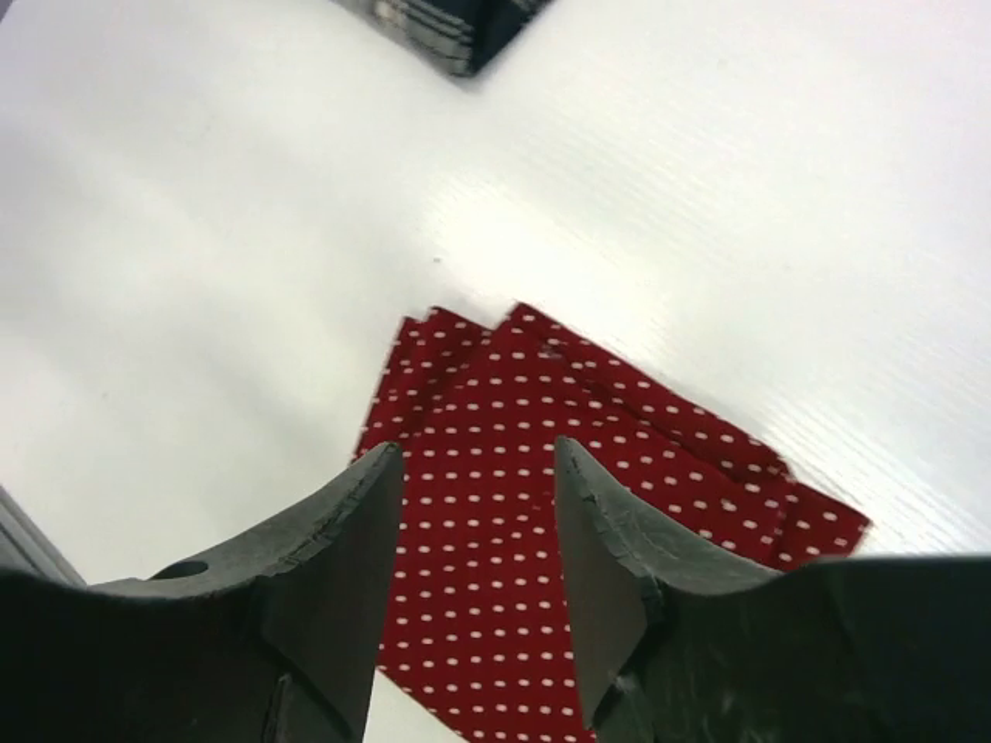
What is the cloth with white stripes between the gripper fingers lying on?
The cloth has white dots rather than stripes, and it is lying on a pale surface.
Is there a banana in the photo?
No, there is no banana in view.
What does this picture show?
A dark two-fingered gripper is over a red cloth with white dots on a pale surface, with part of a dark patterned item at the top edge.
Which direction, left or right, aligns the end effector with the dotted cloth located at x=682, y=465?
Right
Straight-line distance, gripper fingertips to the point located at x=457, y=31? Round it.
28 cm
